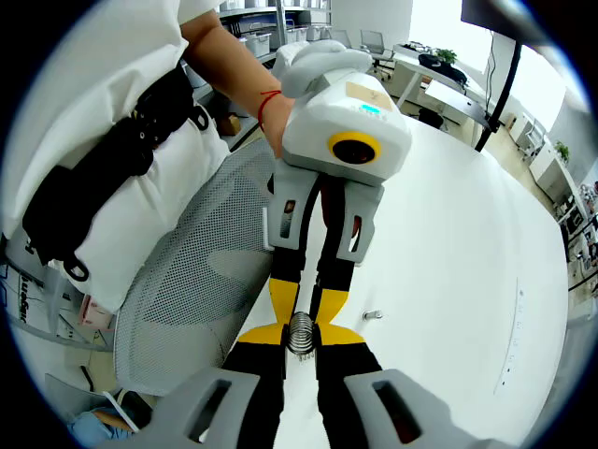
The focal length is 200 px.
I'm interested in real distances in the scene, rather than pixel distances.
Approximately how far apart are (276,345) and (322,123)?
4.14 inches

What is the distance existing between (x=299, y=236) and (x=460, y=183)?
0.508 metres

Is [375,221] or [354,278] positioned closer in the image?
[354,278]

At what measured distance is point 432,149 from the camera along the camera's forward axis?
0.449 metres

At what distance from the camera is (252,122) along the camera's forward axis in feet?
5.213

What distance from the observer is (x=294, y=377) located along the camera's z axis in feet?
0.785

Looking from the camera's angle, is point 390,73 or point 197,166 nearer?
point 197,166

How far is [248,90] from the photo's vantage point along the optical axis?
17.0 centimetres

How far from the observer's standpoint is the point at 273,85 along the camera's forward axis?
0.165 meters

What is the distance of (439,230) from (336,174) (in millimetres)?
327

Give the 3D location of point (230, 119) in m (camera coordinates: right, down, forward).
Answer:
(-0.586, -0.926, 1.349)

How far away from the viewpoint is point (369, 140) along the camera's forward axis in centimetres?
8.5

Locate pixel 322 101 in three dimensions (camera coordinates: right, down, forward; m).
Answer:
(0.010, -0.060, 0.076)

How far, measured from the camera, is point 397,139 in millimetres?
82

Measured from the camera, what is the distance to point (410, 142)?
0.085 metres

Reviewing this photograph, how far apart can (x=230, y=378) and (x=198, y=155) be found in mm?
217

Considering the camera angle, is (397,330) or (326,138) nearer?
(326,138)
